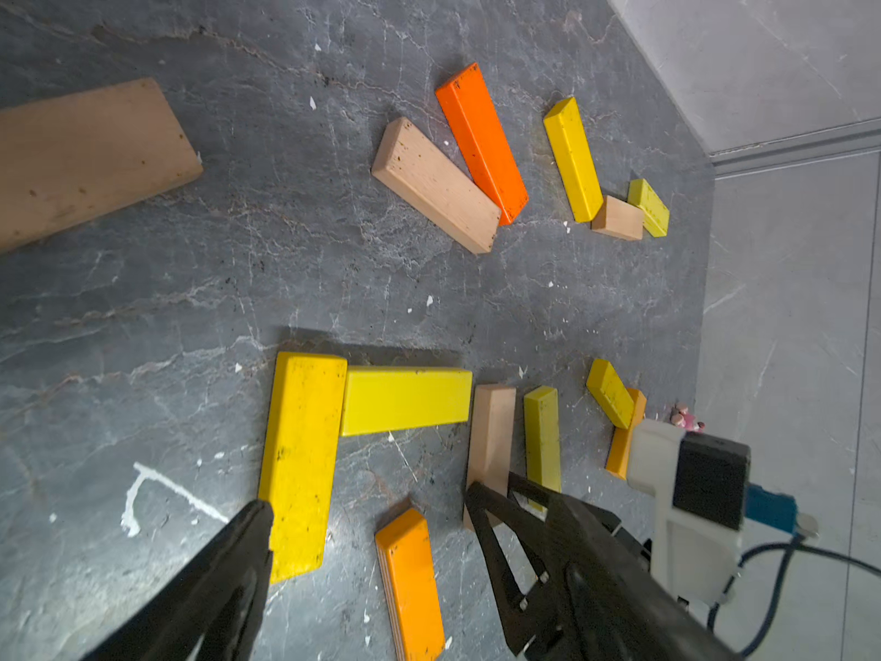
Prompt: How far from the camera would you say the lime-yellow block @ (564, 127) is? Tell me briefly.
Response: 0.280 m from the camera.

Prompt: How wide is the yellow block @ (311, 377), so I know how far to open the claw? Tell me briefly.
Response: I'd estimate 0.031 m.

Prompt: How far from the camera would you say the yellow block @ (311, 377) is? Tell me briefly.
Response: It's roughly 0.159 m from the lens.

